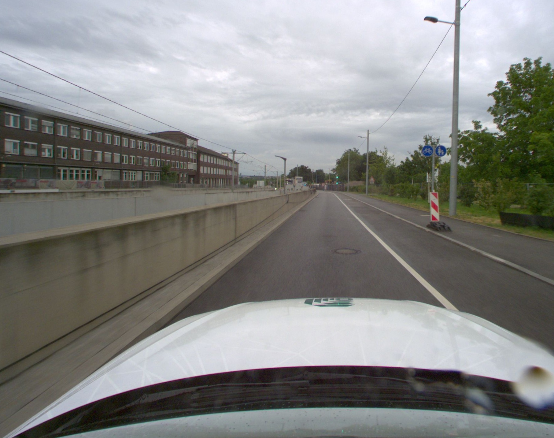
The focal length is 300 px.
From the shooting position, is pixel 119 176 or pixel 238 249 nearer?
pixel 238 249

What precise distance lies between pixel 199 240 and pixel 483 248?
5.93 m

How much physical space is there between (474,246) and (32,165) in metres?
62.8

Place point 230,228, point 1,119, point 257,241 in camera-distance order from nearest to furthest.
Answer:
1. point 230,228
2. point 257,241
3. point 1,119

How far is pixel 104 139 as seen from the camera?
6662 centimetres

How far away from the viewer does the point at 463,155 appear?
33759mm

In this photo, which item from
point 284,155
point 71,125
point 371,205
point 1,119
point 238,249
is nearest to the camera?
point 238,249

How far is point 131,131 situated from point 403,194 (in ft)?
239

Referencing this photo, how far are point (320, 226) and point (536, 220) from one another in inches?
282

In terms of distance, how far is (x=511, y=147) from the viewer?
98.4ft

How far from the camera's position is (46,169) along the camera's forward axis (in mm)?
54553

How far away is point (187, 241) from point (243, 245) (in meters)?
2.03

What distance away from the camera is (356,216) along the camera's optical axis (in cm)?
1393

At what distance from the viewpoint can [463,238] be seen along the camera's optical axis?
289 inches

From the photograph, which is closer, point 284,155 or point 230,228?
point 230,228

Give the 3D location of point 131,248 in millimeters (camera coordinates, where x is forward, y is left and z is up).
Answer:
(3885, 1657, -316)

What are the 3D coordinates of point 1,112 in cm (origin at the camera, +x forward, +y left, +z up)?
(4699, 3775, 1500)

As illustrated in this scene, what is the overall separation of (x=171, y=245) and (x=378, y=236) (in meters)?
5.76

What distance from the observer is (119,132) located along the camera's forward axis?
70012 mm

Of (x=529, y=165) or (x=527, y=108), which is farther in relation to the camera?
(x=529, y=165)

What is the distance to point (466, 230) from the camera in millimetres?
8486

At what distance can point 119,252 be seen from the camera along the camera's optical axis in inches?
143

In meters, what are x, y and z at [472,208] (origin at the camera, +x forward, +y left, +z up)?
(15.47, -11.24, 0.52)
